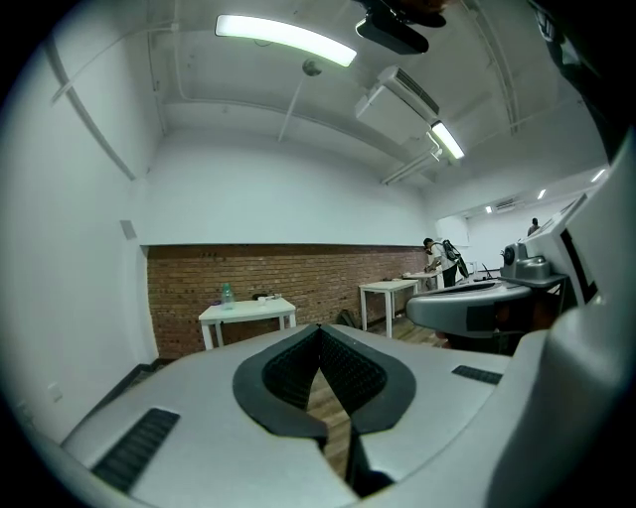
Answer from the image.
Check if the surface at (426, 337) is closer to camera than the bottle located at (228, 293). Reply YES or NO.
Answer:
NO
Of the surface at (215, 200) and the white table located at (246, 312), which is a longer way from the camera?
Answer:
the surface at (215, 200)
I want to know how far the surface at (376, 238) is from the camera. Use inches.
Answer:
100.6 in
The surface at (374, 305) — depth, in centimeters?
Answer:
248.1 cm
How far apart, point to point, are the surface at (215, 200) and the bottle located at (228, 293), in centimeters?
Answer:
107.6 cm
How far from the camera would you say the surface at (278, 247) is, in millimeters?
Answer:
1903 mm
